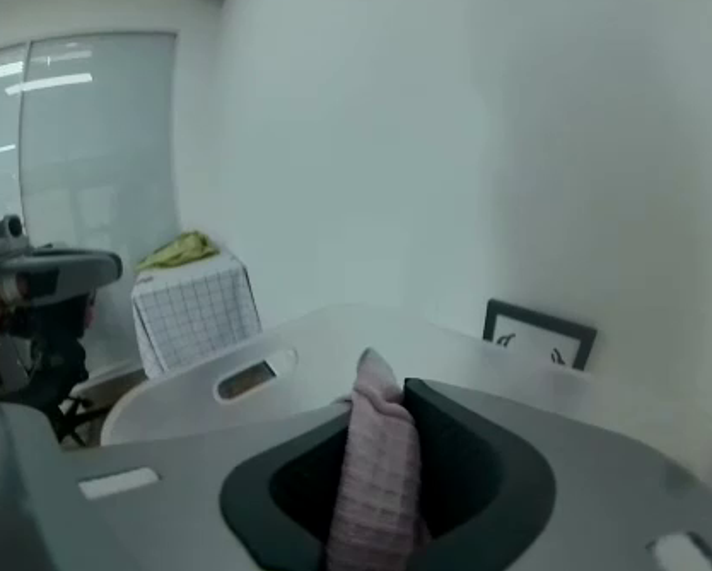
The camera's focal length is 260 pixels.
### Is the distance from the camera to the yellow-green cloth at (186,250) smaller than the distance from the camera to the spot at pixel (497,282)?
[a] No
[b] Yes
a

